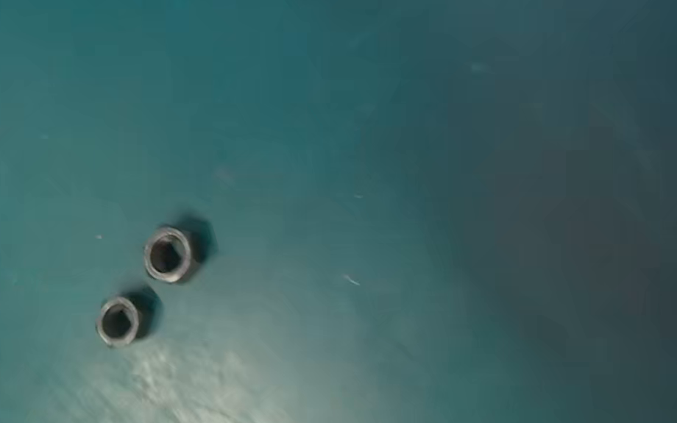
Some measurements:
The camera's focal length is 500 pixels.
How far does the surface at column 276, row 266 lie from the point of view of this shot? [millimetres]
224
What's the range from the camera to the surface at column 650, row 99? [millimetres]
223
Camera-to-surface at column 421, row 15 range? [millimetres]
238
